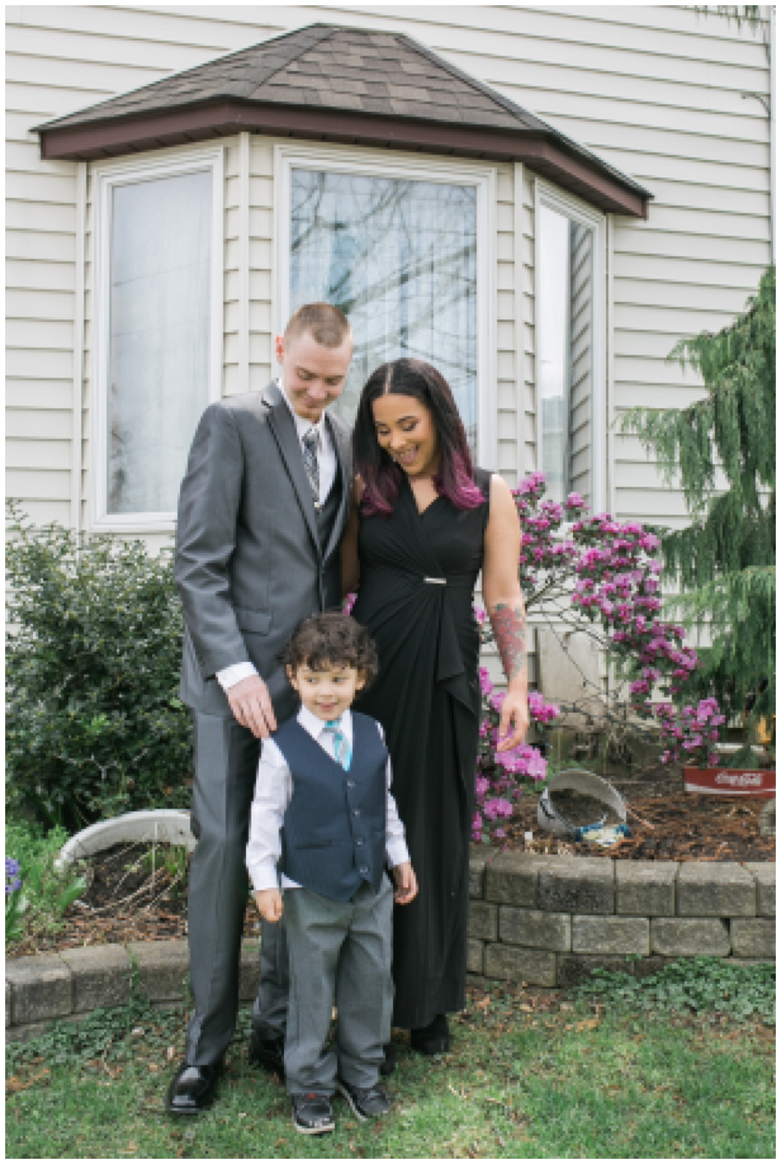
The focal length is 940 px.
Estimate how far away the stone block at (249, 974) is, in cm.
299.0
